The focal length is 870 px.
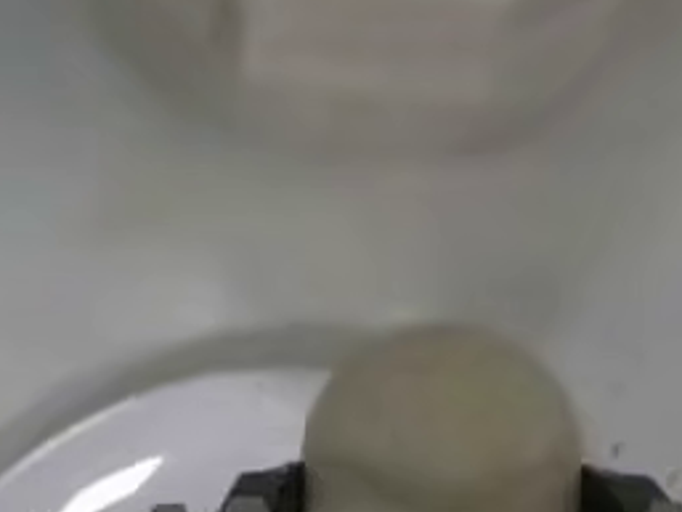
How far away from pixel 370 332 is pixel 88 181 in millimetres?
143

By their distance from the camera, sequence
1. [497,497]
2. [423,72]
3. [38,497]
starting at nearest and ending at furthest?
[497,497] → [423,72] → [38,497]

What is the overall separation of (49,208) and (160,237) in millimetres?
51

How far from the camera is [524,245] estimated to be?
39.7 centimetres

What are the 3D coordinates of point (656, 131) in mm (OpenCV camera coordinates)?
(156, -61, 419)

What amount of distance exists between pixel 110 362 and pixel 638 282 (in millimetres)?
238

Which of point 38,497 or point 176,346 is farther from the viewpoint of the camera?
point 176,346

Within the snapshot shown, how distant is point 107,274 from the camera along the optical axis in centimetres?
38.5

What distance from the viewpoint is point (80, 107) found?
41.0cm

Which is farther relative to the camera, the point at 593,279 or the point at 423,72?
the point at 593,279

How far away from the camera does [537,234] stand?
399mm

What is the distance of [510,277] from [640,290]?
61mm

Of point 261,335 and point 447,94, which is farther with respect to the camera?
point 261,335

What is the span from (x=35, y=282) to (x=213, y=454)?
11.0cm

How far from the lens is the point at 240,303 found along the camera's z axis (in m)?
0.383

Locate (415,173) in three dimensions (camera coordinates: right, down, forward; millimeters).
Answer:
(35, -38, 406)

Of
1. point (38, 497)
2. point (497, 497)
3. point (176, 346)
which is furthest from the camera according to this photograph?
point (176, 346)

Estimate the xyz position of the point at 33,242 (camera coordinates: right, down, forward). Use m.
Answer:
(-0.133, -0.005, 0.388)

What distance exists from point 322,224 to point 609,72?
16.5cm

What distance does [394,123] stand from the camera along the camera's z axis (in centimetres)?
41.4

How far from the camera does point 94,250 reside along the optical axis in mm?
388

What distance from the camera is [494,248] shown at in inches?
15.59

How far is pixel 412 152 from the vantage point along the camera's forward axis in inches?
16.14
